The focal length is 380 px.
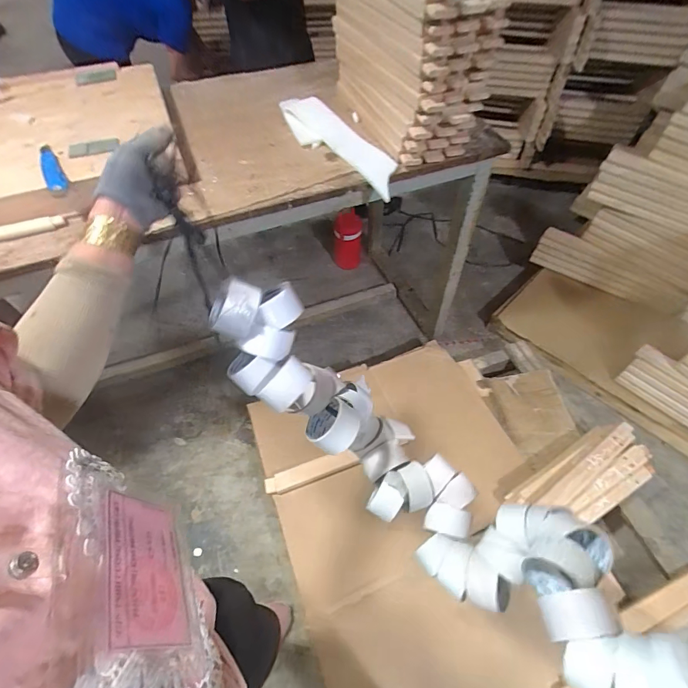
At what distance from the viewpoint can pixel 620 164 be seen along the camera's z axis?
1375mm

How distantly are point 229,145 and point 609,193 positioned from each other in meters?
1.443

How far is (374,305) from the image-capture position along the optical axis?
1.676 metres

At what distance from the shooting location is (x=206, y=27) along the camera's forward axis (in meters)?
1.831

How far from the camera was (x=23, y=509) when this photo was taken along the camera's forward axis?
174 mm

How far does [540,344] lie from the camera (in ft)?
5.019

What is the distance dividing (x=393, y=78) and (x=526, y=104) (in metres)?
1.878

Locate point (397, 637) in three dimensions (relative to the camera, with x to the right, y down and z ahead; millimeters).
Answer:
(129, 703, 910)

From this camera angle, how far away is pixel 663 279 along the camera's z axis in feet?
5.036

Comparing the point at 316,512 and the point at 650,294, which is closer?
the point at 316,512

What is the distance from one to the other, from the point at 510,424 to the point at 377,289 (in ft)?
2.575

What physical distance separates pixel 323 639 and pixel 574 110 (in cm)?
280.8

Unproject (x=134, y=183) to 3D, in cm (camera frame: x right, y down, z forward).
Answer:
(-24.9, -19.1, 45.1)

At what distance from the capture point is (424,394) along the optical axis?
1.321 m

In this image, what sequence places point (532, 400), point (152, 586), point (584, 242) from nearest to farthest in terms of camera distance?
1. point (152, 586)
2. point (532, 400)
3. point (584, 242)

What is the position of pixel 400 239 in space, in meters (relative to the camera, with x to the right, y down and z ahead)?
(0.310, -0.577, 2.101)

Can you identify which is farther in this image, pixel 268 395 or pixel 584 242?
pixel 584 242

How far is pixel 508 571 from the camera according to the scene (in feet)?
1.877

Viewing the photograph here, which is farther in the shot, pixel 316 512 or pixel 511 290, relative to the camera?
pixel 511 290

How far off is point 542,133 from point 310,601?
2.656 metres

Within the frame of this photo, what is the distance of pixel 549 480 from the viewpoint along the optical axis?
1.085 metres

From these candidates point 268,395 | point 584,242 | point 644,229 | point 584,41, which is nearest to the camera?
point 268,395

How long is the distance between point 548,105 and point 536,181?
0.412 metres
